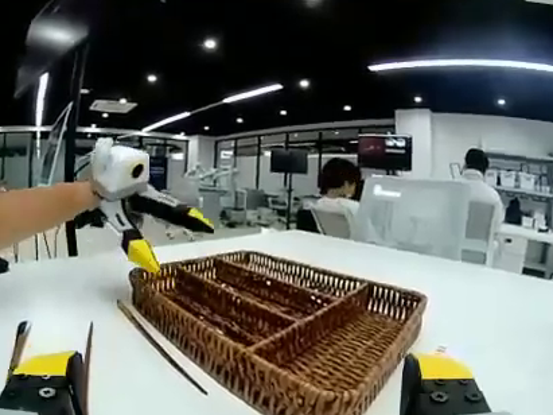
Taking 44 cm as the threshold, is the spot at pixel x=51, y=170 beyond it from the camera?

Yes

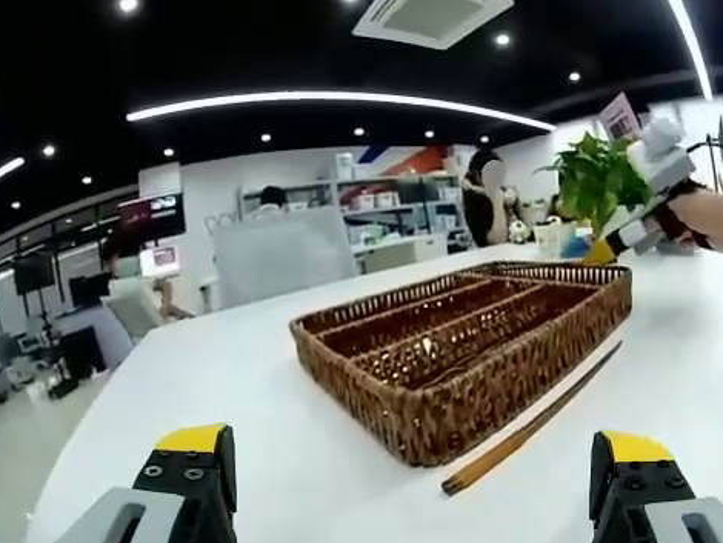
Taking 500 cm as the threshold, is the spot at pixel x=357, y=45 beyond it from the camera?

No

